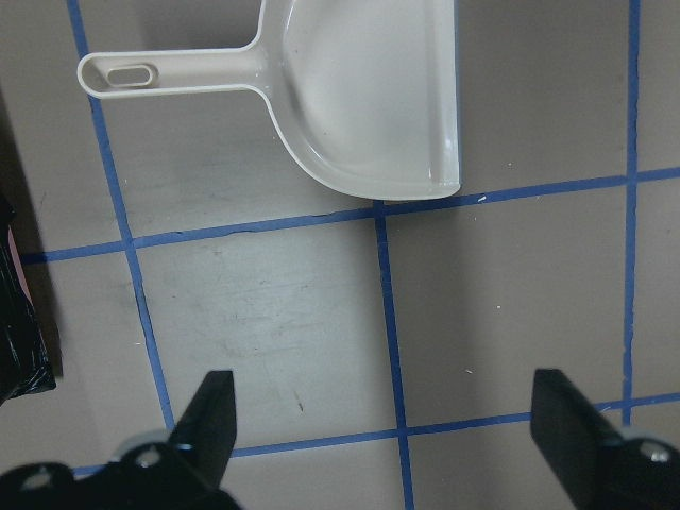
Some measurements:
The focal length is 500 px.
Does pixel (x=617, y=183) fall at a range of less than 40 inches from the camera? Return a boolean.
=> True
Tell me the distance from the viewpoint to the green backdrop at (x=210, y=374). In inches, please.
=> Not in this picture.
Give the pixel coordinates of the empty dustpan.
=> (x=372, y=96)
